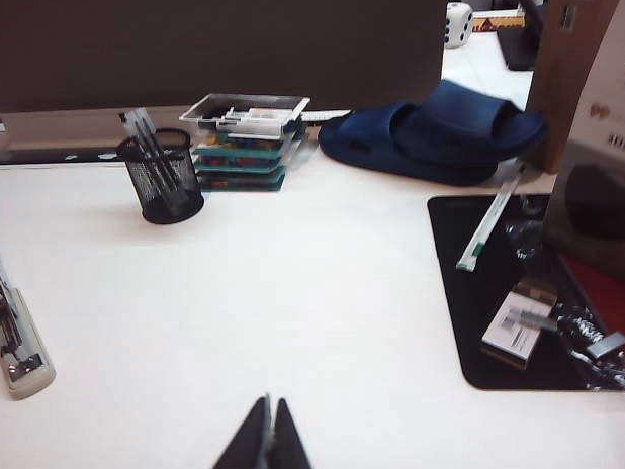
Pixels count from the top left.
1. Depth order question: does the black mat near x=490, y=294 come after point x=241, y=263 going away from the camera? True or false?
false
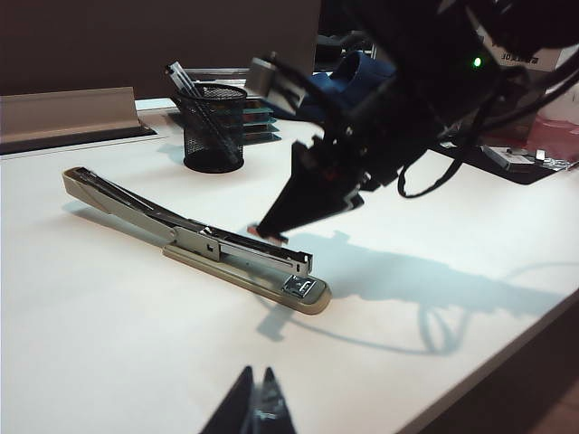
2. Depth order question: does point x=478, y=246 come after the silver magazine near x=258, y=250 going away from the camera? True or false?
true
